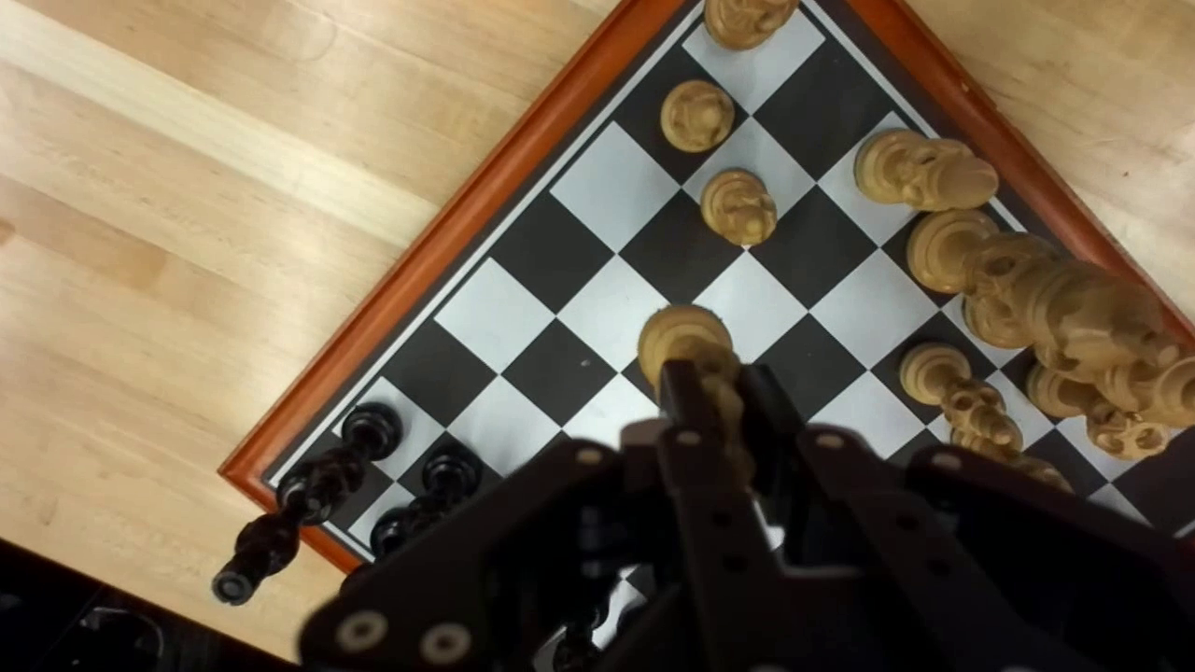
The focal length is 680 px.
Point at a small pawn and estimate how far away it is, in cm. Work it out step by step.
Location: (927, 174)
Edges: (921, 209), (933, 139)
Size in the image = √((933 - 921)² + (209 - 139)²) = 71 px
Real size ≈ 2.4 cm
Depth = focal length × real size / size in the image = 680 × 2.4 / 71 = 23.0 cm
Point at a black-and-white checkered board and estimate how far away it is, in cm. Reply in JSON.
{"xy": [504, 371], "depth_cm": 31.9}
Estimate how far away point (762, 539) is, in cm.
9.3
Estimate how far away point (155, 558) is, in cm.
38.5
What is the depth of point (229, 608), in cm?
39.2
